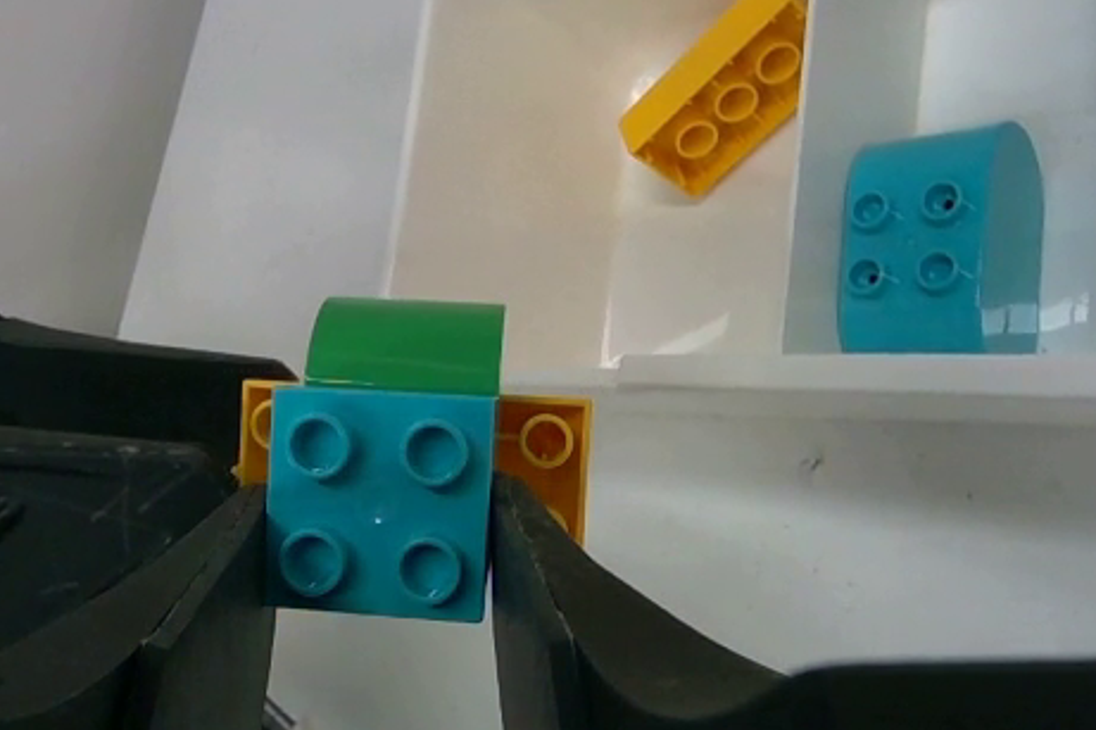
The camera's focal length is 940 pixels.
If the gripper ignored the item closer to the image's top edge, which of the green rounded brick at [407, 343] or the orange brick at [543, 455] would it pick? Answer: the orange brick
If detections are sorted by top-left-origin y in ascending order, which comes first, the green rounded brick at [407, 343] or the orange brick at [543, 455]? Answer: the green rounded brick
